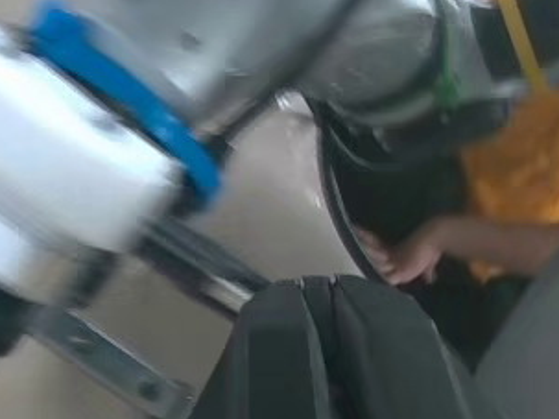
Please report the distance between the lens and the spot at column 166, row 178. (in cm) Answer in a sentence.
The depth of the spot at column 166, row 178 is 14.5 cm.
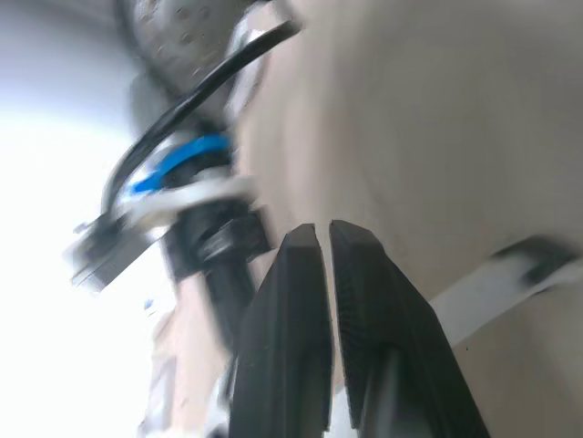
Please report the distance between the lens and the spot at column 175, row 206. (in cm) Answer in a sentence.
The depth of the spot at column 175, row 206 is 17.0 cm.
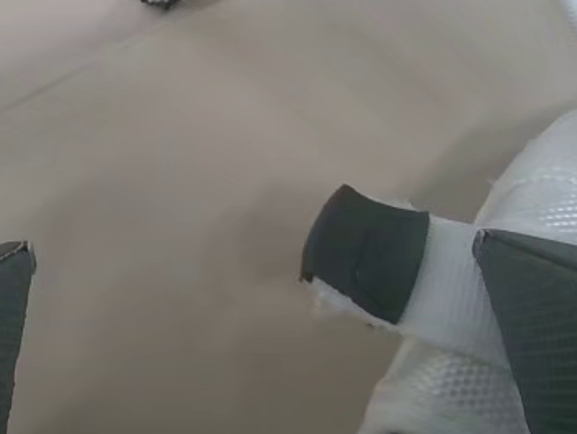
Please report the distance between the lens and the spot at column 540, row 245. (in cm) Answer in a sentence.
The depth of the spot at column 540, row 245 is 9.2 cm.
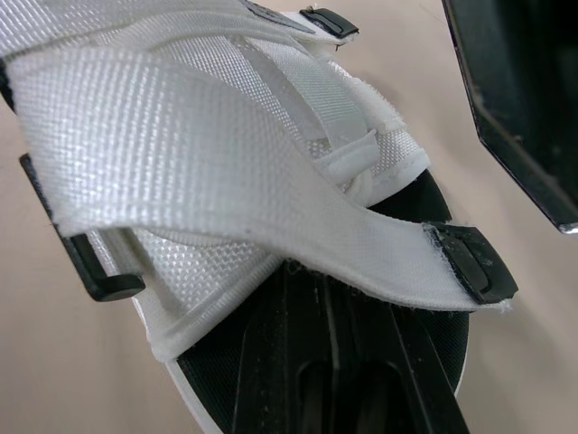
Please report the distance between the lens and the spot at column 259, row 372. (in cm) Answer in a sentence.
The depth of the spot at column 259, row 372 is 5.4 cm.
